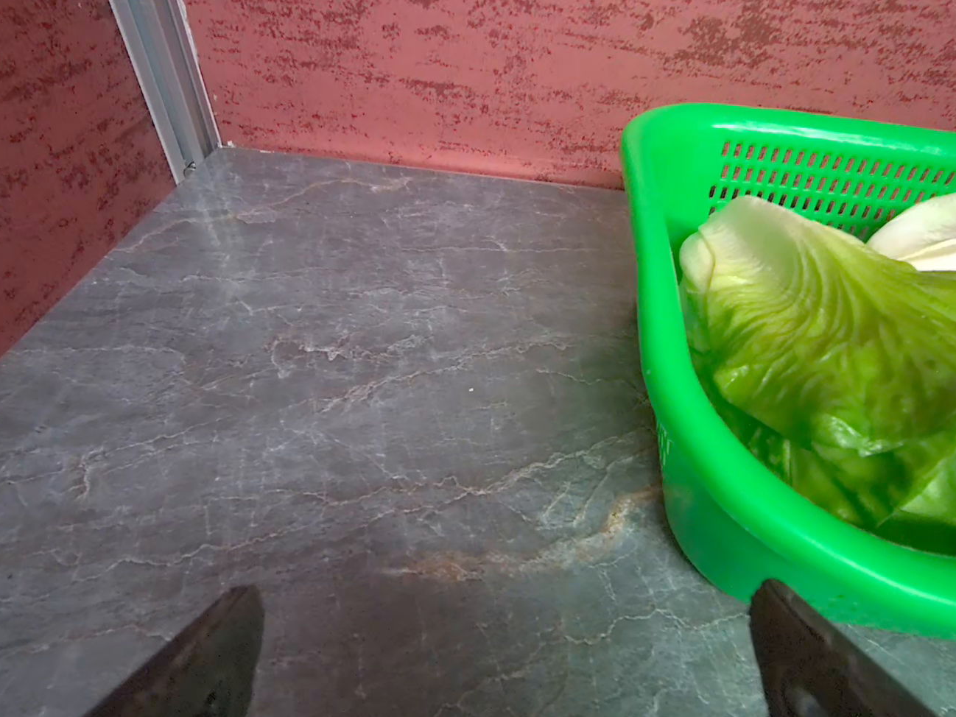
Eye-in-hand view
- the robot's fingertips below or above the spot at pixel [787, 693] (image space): Above.
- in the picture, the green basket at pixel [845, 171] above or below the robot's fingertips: Above.
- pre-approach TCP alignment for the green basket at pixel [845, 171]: Right: 8.0 inches, then up: 1.3 inches.
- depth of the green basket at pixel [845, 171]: 11.6 inches.
